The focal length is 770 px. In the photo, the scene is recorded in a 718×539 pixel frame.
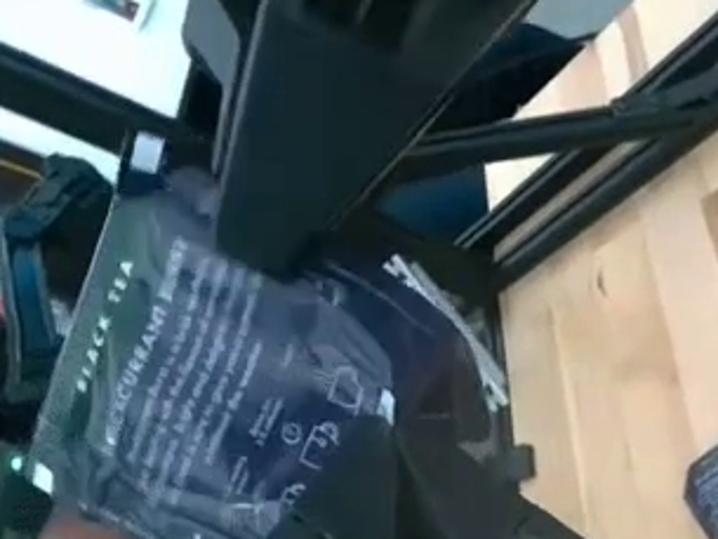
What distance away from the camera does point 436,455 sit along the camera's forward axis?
90 mm

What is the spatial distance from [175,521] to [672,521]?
40.6 cm

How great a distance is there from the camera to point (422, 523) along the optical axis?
0.261 ft

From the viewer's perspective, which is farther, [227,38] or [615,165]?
[615,165]

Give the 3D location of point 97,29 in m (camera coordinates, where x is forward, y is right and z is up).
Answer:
(4.602, -1.578, 1.441)

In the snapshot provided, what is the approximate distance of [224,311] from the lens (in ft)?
0.403

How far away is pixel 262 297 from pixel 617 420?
0.445m

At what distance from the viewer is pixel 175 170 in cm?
13.1

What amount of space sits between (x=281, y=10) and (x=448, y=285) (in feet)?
1.842

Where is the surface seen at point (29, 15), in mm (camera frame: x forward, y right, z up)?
(4474, -1943, 1493)

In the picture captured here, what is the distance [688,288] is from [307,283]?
0.442 metres

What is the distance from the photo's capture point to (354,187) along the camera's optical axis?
11.7cm

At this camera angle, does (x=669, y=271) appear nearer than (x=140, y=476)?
No

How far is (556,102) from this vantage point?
2.324 feet

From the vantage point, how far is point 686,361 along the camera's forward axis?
48.4 centimetres

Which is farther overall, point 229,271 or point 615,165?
point 615,165

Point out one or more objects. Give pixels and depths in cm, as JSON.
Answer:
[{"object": "dark navy tea sachet", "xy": [220, 373], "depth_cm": 12.2}]

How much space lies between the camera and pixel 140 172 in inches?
5.02
